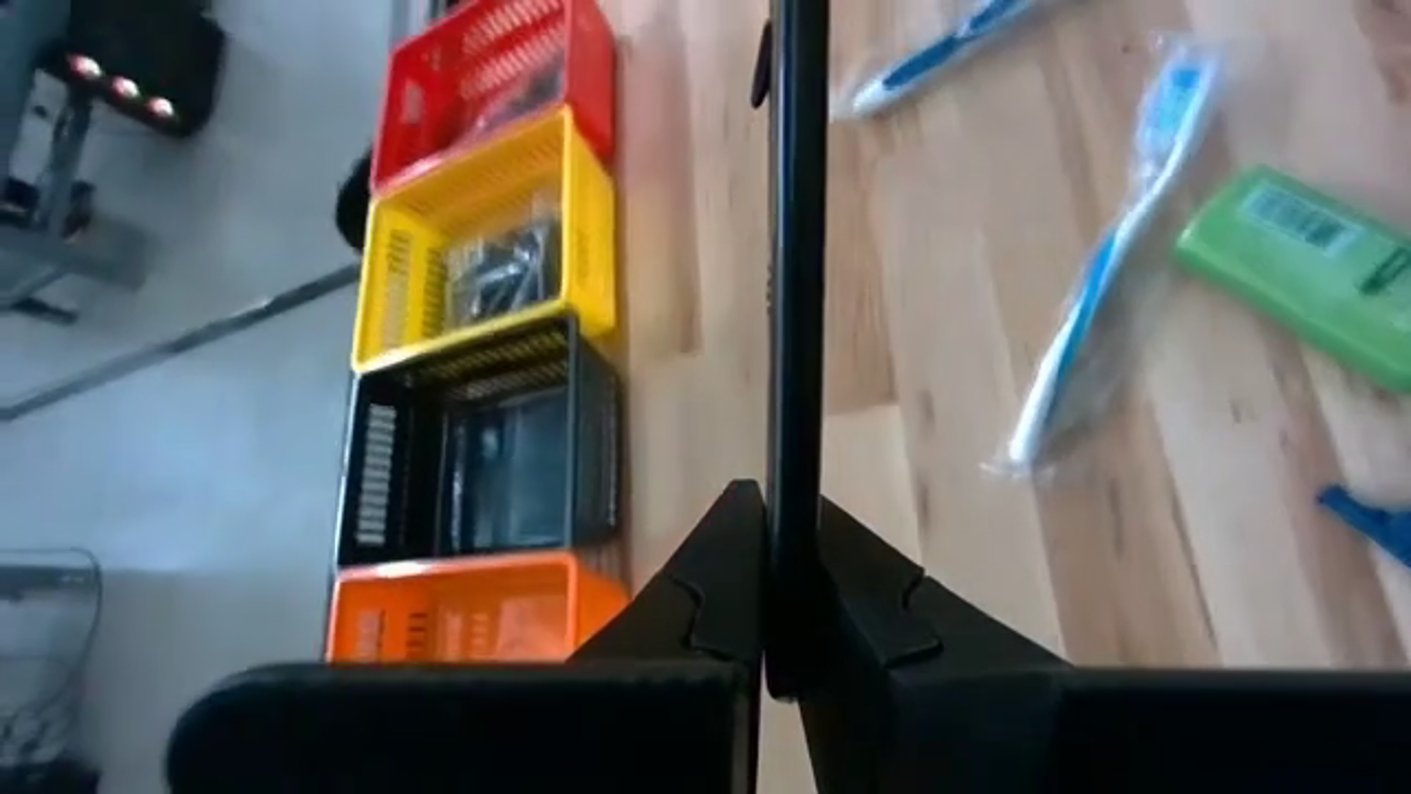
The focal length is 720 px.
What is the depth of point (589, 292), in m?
0.350
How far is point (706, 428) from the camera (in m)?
0.339
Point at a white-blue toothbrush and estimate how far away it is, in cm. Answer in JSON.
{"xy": [1178, 109], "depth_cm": 25.9}
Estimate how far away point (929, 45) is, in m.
0.325
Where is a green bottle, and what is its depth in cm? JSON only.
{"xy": [1282, 243], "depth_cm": 22.1}
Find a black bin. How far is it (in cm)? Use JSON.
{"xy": [481, 453], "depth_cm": 40.6}
